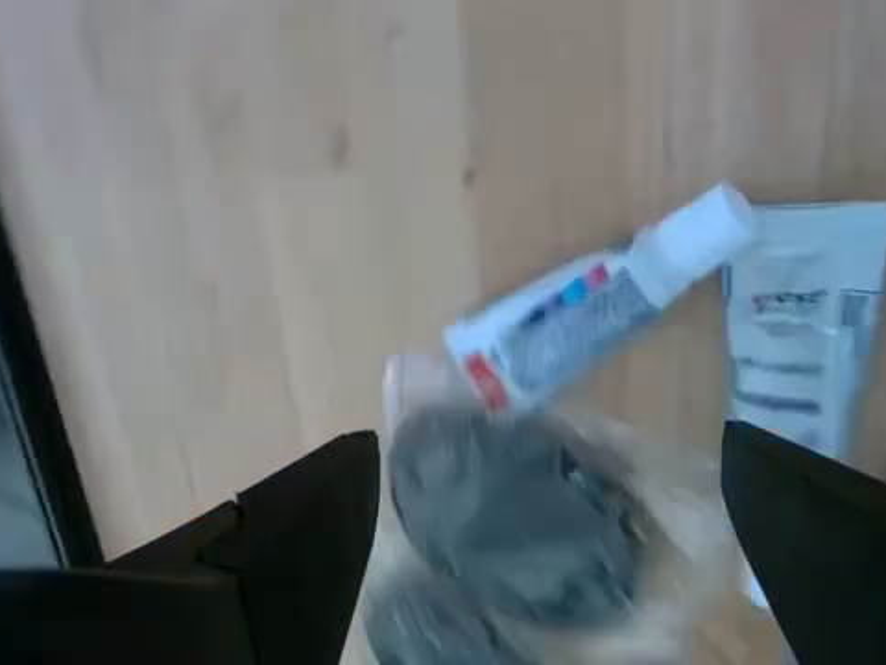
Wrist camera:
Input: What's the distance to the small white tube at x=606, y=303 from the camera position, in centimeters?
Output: roughly 15.4 centimeters
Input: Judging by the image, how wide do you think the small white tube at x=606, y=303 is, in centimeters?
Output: roughly 2.4 centimeters
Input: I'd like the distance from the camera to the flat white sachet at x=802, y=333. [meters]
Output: roughly 0.133 meters
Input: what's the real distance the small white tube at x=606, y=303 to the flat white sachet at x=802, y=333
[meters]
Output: roughly 0.046 meters
